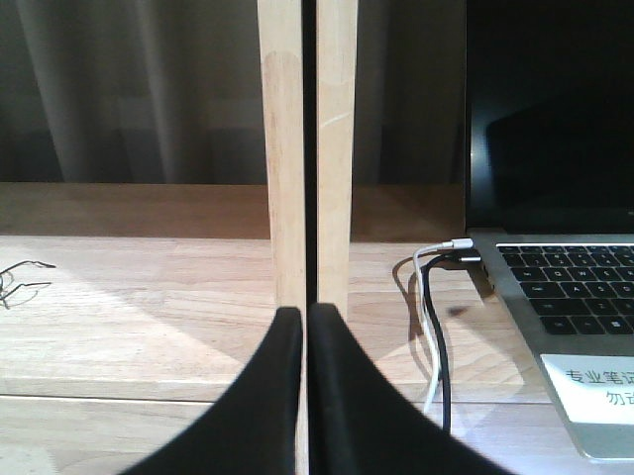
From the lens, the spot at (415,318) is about 35.8 cm away.
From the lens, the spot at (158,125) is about 62.6 cm away.
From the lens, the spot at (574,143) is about 43.5 cm away.
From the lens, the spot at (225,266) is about 41.5 cm away.
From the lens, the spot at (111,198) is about 53.6 cm away.
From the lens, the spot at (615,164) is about 43.7 cm away.
